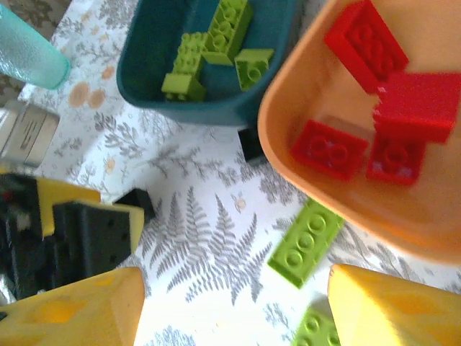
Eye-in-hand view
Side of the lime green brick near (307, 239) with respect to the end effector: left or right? To grasp the lime green brick near (307, 239), the jaws have to slide right.
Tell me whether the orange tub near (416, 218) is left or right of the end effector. To reach the orange tub, the hand has to go right.
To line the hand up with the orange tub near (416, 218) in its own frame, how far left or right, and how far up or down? In gripper coordinates, pointing the fingers straight at the orange tub near (416, 218) calls for a shift of 128 mm to the right and 39 mm down.
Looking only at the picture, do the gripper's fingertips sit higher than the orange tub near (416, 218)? No.
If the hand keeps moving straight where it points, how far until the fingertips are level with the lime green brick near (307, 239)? The forward offset of the lime green brick near (307, 239) from the gripper's fingertips along the tool axis is 103 mm.
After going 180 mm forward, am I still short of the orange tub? no
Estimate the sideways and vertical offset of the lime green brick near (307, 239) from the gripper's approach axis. The sideways and vertical offset from the gripper's axis to the lime green brick near (307, 239) is 57 mm to the right and 65 mm down.
